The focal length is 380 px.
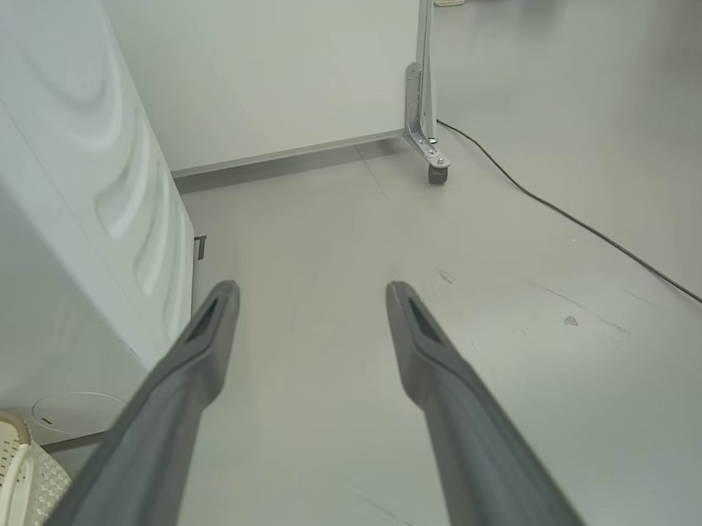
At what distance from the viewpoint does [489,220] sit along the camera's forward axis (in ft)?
2.457

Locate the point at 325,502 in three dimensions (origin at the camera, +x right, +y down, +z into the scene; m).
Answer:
(-0.028, 0.261, 0.392)

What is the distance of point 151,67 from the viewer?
26.47 inches

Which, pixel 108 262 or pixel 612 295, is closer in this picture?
pixel 108 262

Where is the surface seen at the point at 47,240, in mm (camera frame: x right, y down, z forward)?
(-219, -17, 243)

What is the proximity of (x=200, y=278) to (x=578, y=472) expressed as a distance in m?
0.607

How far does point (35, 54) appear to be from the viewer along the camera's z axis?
0.912ft

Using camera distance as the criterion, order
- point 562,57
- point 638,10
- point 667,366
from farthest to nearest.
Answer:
point 638,10 > point 562,57 > point 667,366

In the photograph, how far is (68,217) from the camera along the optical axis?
0.275 meters

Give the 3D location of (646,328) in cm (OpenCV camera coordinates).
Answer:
(39.5, 9.0, 55.2)

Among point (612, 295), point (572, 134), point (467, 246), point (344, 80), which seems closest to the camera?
point (612, 295)

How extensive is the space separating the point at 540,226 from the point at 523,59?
3.347 ft

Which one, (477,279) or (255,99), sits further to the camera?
(255,99)

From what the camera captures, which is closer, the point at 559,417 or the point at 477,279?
the point at 559,417

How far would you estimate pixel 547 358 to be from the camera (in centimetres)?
52.4

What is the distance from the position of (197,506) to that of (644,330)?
2.020 ft

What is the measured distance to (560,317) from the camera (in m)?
0.574

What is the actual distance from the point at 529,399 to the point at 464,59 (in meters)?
1.409

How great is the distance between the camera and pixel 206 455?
42.5 centimetres

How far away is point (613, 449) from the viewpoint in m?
0.433

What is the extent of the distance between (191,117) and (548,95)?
3.250 feet

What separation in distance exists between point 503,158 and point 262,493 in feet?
2.762

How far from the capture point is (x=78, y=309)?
0.286 metres
